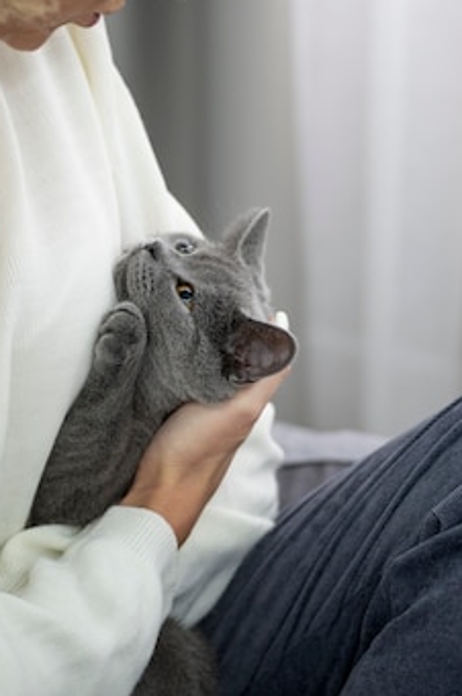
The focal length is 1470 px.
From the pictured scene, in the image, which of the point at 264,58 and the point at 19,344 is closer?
the point at 19,344

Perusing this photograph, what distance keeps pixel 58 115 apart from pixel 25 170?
70 mm

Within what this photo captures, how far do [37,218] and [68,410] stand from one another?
17 cm

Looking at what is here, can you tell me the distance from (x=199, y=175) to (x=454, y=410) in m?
1.49

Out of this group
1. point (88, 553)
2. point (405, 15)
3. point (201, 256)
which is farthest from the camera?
point (405, 15)

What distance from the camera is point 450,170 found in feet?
8.42

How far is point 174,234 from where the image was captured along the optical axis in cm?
140

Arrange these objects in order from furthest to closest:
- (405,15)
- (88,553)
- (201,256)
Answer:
(405,15) > (201,256) > (88,553)

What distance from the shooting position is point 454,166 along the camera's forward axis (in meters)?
2.56

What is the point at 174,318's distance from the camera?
132cm

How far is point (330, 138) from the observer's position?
2656mm

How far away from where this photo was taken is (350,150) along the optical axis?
265 centimetres

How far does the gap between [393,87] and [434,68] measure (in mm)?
76

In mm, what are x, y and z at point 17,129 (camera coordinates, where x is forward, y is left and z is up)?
(1263, 185, 189)

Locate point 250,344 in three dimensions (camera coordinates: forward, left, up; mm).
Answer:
(1333, -18, 3)

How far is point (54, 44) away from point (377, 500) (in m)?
0.51

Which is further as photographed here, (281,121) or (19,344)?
(281,121)

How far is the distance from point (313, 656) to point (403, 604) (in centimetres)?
13

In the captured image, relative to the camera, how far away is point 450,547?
121cm

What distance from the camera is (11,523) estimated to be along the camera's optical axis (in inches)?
48.3

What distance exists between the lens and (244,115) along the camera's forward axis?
8.74ft

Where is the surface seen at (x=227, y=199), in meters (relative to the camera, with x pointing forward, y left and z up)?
(2.73, 0.01, 0.28)

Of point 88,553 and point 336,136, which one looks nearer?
point 88,553
